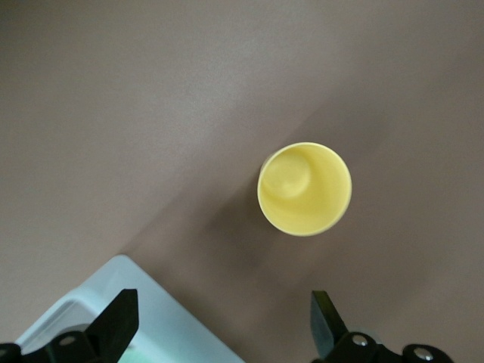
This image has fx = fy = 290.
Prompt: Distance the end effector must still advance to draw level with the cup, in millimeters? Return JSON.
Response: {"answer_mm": 164}

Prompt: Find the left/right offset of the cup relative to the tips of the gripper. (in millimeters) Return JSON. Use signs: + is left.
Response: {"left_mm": -77}

